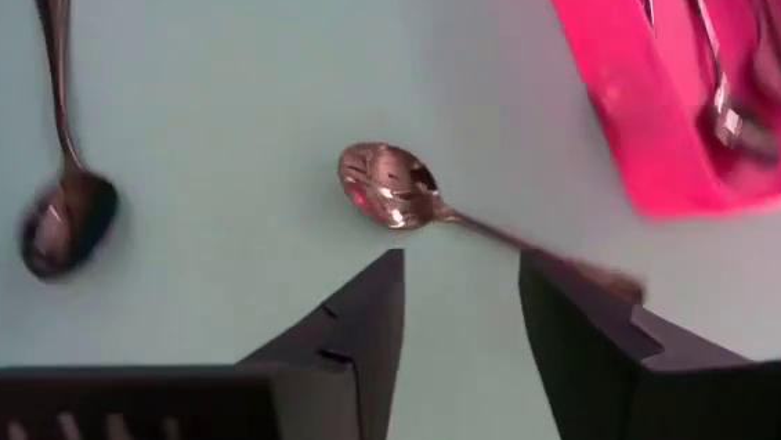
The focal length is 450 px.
Q: Before grasping, the arm should get the dark metal spoon at pixel column 68, row 220 into the image centre. Should the camera yaw right or left?
A: left
Q: If you faced the camera, which of your ears, left or right, would be farther from the pink tray at pixel column 689, row 179?
A: right
Q: If I pad the canvas so the dark metal spoon at pixel column 68, row 220 ends up centred, which side needs no padding, right or left?
A: right
